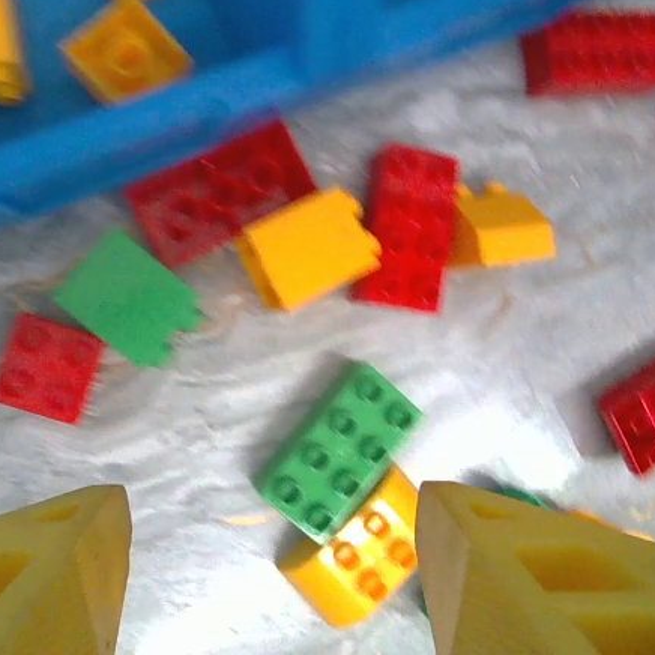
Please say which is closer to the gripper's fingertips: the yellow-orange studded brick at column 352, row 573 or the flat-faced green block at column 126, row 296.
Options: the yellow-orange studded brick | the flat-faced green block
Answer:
the flat-faced green block
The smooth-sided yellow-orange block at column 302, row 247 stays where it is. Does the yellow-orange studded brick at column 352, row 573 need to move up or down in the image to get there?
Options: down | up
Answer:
up
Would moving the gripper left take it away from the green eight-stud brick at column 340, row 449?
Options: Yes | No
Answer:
Yes
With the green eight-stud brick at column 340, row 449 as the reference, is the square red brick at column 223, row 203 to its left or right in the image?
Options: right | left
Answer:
left
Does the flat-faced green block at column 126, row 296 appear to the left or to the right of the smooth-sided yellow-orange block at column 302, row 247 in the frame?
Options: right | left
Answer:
left
